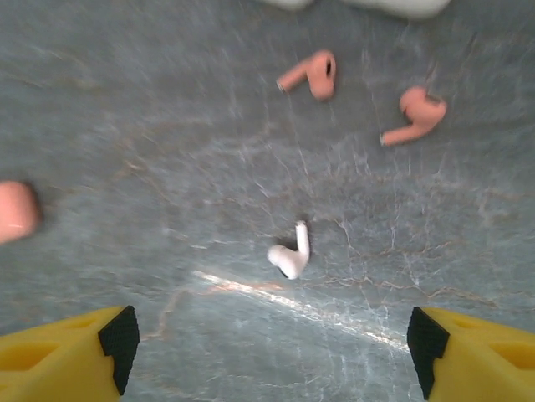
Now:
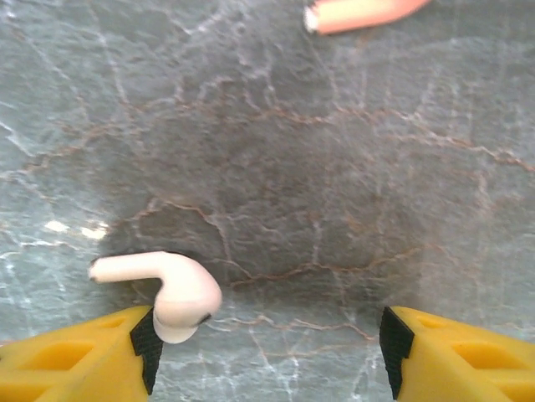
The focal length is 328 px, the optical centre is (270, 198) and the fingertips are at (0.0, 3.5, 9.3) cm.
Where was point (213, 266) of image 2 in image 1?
[341, 248]
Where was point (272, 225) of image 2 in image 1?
[370, 228]
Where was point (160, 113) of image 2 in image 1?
[321, 178]
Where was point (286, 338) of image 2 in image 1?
[379, 293]
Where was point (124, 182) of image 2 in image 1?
[304, 208]
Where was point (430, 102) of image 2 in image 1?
[444, 168]
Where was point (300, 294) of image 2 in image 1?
[386, 266]
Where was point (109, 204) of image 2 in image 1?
[297, 217]
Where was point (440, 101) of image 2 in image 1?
[449, 167]
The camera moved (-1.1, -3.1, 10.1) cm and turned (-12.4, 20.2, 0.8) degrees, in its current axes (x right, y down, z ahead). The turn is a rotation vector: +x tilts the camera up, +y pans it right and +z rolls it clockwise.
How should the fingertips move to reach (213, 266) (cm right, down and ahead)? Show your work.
Match in image 1: (341, 248)
Lens distortion: small
Corrected for the turn = (341, 248) rotated by (12.4, -20.2, -0.8) degrees = (224, 176)
Shift in y = 176 - 266 = -90 px
Pixels from centre = 176 - 198 = -22 px
Depth = (focal length * move down - pixels from centre * move ahead) / shift = (328 * (-3.1) - (-22) * 10.1) / (-90) = (-1016.8 - (-222.2)) / (-90) = -794.6 / (-90) = 8.8 cm
Right of the camera = (x - centre x) * depth / focal length = (213 - 270) * 8.8 / 328 = -1.5 cm
Down from the camera = (y - centre y) * depth / focal length = (266 - 198) * 8.8 / 328 = 1.8 cm
From the fingertips = (right, down, depth) - fingertips = (-1.5, 1.8, 8.8) - (0.0, 3.5, 9.3) = (-1.5, -1.7, -0.5) cm
If I closed now, would that point be between the fingertips? maybe
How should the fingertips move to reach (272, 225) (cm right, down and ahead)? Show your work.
Match in image 1: (370, 228)
Lens distortion: small
Corrected for the turn = (370, 228) rotated by (12.4, -20.2, -0.8) degrees = (251, 156)
Shift in y = 156 - 225 = -69 px
Pixels from centre = 156 - 198 = -42 px
Depth = (focal length * move down - pixels from centre * move ahead) / shift = (328 * (-3.1) - (-42) * 10.1) / (-69) = (-1016.8 - (-424.2)) / (-69) = -592.6 / (-69) = 8.6 cm
Right of the camera = (x - centre x) * depth / focal length = (272 - 270) * 8.6 / 328 = 0.1 cm
Down from the camera = (y - centre y) * depth / focal length = (225 - 198) * 8.6 / 328 = 0.7 cm
From the fingertips = (right, down, depth) - fingertips = (0.1, 0.7, 8.6) - (0.0, 3.5, 9.3) = (0.1, -2.8, -0.7) cm
If I closed now, would that point be between the fingertips? no
